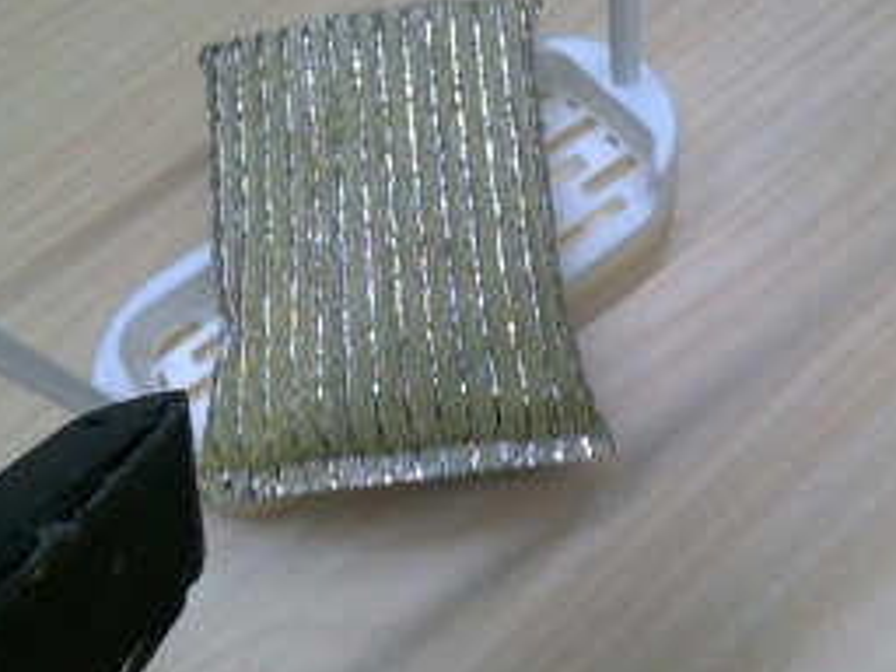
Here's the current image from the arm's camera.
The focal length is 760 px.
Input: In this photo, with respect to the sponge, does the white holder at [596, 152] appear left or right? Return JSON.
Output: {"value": "right"}
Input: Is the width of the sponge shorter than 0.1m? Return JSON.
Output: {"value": true}
